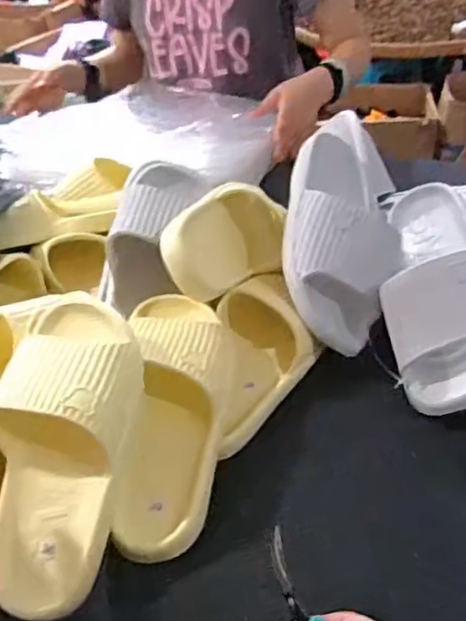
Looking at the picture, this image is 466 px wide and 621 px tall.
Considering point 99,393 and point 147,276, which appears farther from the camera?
point 147,276

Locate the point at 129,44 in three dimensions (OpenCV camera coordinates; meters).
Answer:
(-0.223, -0.559, 1.443)

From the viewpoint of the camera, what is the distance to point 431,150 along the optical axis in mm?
2576

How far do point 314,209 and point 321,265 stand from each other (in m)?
0.06

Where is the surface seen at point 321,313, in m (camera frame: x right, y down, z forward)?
(0.086, 0.007, 0.612)

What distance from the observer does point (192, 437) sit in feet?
1.67

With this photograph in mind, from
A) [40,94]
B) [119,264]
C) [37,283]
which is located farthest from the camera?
[40,94]

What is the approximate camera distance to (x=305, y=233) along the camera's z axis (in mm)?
623

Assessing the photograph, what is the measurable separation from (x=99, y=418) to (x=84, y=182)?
0.51 metres

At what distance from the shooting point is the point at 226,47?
124.1 centimetres

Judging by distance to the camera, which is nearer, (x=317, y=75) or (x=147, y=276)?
(x=147, y=276)

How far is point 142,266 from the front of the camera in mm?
636

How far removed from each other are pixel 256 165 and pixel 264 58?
455 mm

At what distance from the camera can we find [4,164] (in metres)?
1.05

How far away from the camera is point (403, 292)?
59.4 cm

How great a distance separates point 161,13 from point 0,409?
3.384 ft

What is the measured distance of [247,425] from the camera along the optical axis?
539mm

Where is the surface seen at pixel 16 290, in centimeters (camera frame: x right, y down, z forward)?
(-25.0, -1.9, 73.6)

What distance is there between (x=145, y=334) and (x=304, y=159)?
0.30 m

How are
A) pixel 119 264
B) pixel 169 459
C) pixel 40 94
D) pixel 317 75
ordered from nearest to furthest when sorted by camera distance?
pixel 169 459 < pixel 119 264 < pixel 317 75 < pixel 40 94

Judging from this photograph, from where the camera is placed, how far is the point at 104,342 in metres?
0.48

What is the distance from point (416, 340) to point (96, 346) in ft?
0.94
